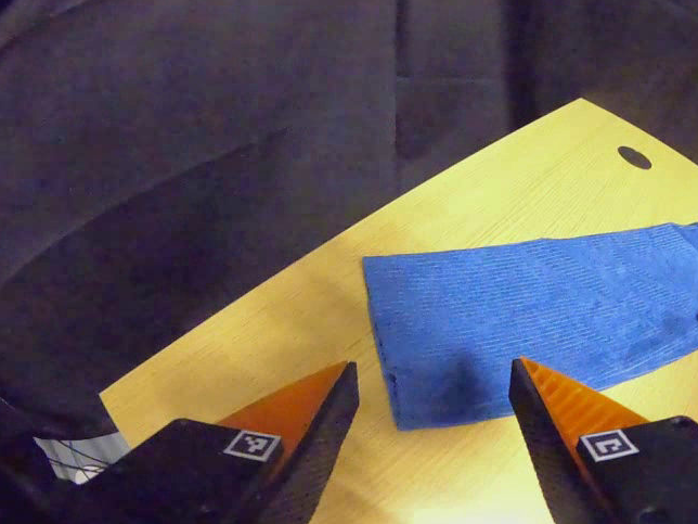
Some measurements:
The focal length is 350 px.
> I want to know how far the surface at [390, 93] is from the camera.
57.9 cm.
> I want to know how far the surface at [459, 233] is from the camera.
25.9 cm.
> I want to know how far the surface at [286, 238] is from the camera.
69.0 cm.
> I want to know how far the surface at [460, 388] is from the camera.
18.8 cm.
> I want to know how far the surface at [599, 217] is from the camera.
26.2 cm.
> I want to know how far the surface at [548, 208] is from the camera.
27.0 cm.
